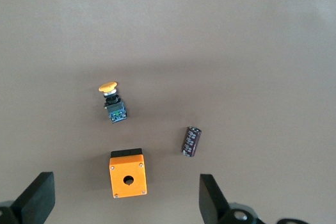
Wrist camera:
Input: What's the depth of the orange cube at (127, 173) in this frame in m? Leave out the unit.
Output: 0.510
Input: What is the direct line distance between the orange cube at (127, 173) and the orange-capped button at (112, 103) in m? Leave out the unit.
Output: 0.148
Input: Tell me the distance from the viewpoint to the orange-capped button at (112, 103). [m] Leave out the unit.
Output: 0.512
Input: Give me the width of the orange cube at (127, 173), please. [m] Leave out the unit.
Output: 0.073
